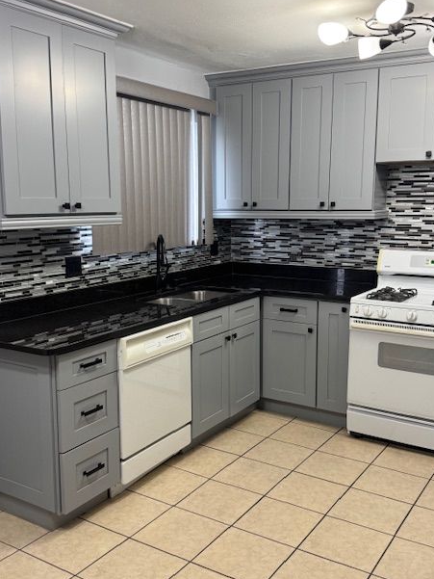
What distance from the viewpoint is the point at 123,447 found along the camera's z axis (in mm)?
2888

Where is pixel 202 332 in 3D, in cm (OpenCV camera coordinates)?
(-8, 25, 342)

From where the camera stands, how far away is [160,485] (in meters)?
3.07

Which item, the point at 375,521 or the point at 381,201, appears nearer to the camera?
the point at 375,521

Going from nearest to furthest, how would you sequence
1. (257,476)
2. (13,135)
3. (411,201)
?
1. (13,135)
2. (257,476)
3. (411,201)

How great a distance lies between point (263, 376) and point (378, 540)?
1616 millimetres

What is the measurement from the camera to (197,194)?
13.7 feet

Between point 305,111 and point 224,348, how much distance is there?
169 centimetres

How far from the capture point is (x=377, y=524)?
2.71 meters

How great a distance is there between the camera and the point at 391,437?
11.5 feet

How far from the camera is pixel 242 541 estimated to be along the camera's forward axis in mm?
2569

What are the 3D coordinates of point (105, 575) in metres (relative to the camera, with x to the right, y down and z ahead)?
(-0.44, 1.13, 2.33)

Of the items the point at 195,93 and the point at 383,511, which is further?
the point at 195,93

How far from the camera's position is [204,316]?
3.42m

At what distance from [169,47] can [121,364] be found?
75.7 inches

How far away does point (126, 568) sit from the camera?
7.80 feet

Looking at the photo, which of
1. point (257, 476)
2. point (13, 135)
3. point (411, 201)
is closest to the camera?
point (13, 135)

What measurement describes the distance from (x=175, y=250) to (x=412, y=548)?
2.45m

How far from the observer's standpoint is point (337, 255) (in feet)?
14.1

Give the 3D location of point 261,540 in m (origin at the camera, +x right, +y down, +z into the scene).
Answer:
(0.19, 1.09, 2.58)

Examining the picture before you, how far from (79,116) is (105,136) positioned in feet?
0.64

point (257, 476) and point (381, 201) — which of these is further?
point (381, 201)

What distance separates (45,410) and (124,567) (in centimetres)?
72
